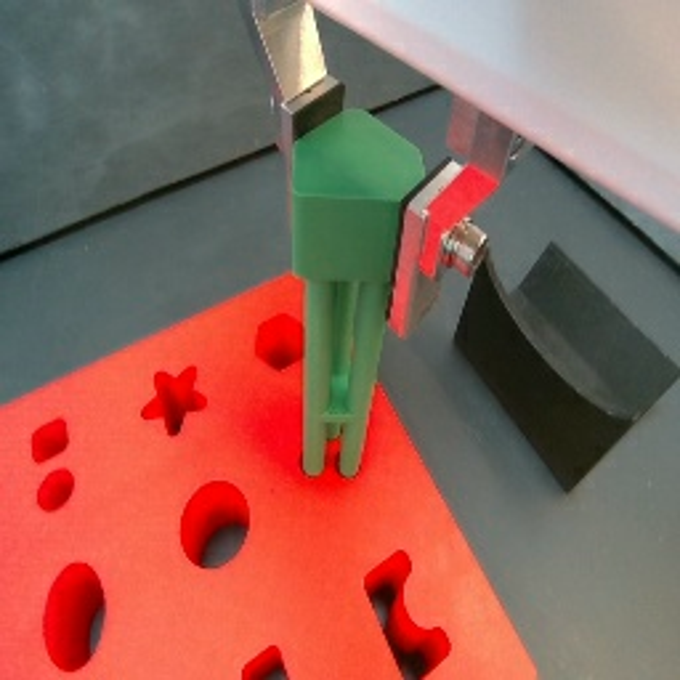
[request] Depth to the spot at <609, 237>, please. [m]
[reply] Around 0.412 m.
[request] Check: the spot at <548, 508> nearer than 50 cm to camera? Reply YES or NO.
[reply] YES
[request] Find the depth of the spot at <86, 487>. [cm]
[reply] 22.2 cm or so.
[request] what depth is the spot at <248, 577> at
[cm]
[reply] That's 20.5 cm.
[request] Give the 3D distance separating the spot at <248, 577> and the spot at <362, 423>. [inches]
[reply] Somewhere around 3.2 in.
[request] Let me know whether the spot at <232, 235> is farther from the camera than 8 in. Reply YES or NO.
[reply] YES
